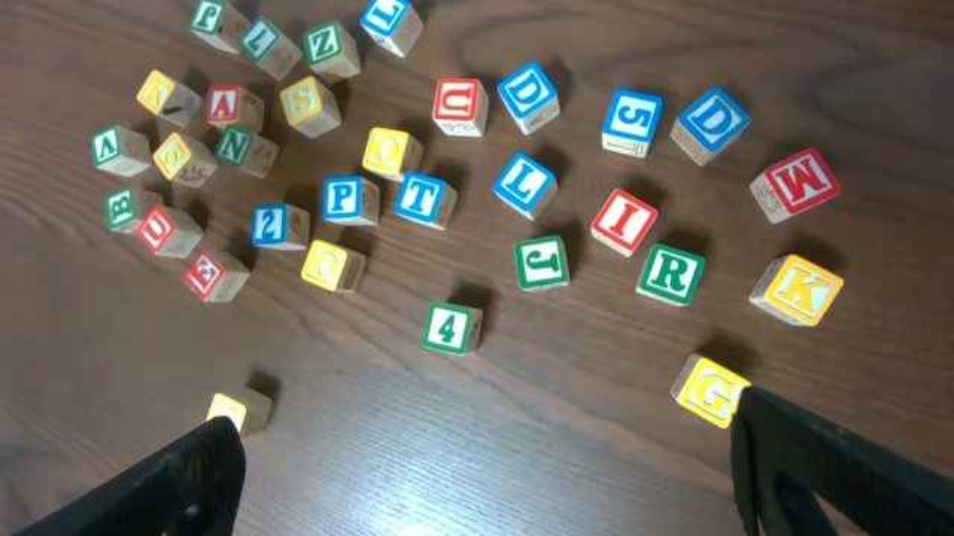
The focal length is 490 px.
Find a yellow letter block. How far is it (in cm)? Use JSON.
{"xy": [707, 389], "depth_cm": 27.1}
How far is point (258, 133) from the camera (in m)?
0.405
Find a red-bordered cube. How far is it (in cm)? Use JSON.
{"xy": [796, 185], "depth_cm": 26.9}
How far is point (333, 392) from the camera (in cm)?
36.4
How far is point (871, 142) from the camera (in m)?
0.289
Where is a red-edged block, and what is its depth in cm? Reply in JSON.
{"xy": [623, 221], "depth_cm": 29.2}
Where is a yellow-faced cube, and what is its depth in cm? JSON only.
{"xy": [333, 268], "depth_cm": 34.1}
